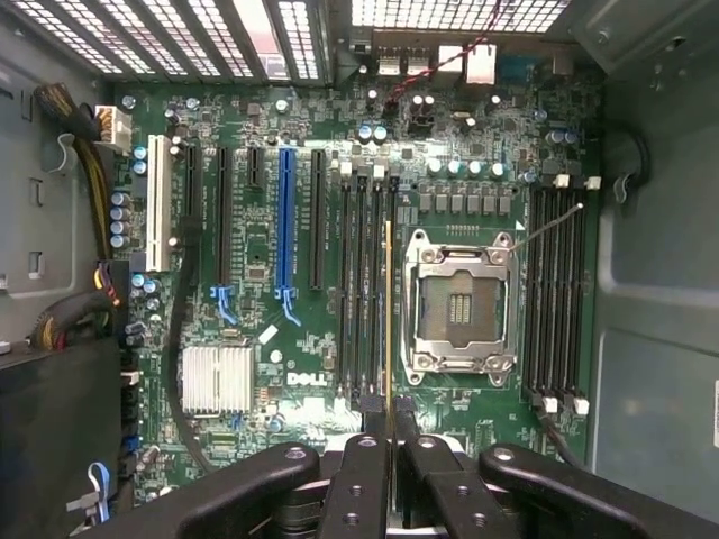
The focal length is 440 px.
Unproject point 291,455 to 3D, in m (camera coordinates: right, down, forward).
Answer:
(-0.015, 0.041, 0.100)

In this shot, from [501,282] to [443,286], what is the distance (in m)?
0.039

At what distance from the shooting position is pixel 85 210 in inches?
10.71

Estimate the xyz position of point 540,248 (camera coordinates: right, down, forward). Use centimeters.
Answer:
(12.1, -1.7, 29.2)

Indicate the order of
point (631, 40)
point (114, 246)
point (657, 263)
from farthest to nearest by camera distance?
point (114, 246)
point (657, 263)
point (631, 40)

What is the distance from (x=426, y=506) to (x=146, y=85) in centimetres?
30.3

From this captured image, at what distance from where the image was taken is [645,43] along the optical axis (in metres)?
0.211

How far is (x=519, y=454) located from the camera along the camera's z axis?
102mm

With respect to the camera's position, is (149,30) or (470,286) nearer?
(149,30)

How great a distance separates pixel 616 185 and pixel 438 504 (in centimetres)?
26.4

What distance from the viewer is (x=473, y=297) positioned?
292mm

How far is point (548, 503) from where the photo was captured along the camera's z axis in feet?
0.299

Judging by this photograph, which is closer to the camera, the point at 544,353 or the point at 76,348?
the point at 76,348

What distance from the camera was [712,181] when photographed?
0.206 meters

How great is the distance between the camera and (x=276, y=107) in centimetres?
28.8

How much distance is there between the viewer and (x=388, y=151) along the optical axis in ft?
0.954

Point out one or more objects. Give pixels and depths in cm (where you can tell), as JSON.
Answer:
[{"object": "ram", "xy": [389, 325]}, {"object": "green motherboard", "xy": [258, 337], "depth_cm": 29.4}, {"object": "square silver processor socket", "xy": [462, 303], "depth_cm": 29.2}]

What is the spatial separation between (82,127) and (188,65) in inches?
2.79
